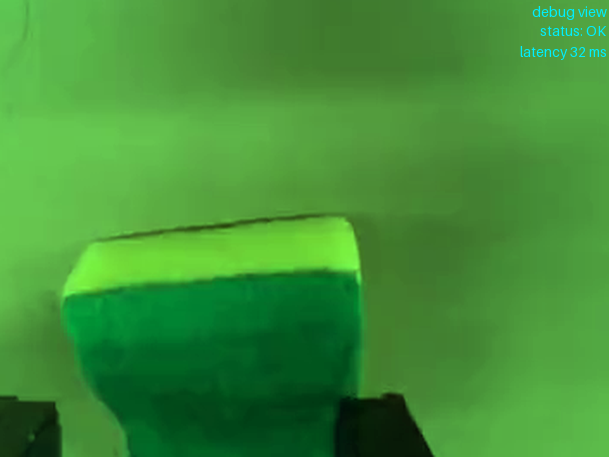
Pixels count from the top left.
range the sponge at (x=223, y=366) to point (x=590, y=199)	9.9 cm
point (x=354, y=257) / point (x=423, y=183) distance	2.9 cm
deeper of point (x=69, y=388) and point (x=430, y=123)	point (x=69, y=388)
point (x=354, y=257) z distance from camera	15.2 cm
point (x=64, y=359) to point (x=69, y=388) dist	1.0 cm
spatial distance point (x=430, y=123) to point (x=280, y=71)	3.8 cm
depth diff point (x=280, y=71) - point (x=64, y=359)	-2.9 cm
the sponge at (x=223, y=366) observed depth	15.2 cm
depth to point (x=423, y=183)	16.7 cm
